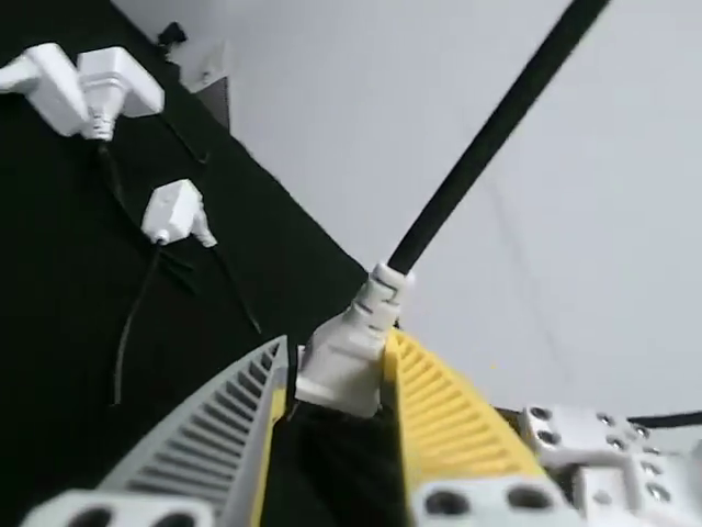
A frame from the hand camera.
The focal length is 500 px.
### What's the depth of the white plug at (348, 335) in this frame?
~12.4cm

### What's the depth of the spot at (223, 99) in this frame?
~119.7cm

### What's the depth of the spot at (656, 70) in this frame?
~75.8cm

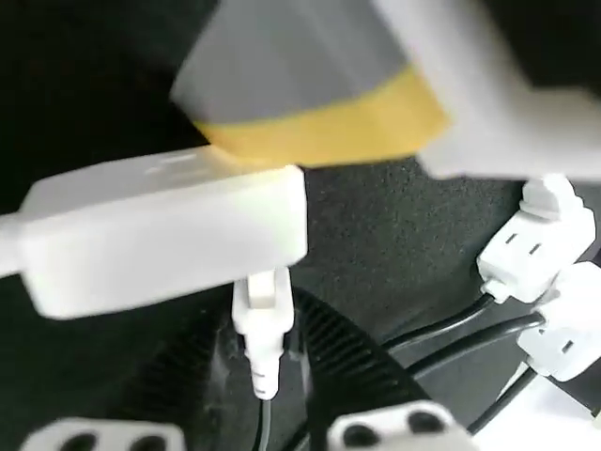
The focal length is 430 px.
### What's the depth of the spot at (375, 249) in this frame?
~17.4cm

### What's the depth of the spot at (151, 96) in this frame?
~9.2cm

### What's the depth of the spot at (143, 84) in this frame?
~8.9cm

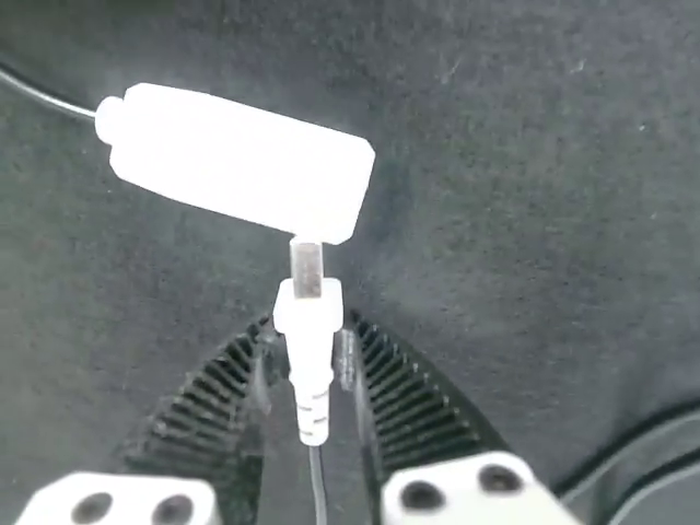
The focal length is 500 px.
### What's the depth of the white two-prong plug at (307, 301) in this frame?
~11.4cm

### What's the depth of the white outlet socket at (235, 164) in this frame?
~9.4cm

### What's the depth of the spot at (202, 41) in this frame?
~11.6cm

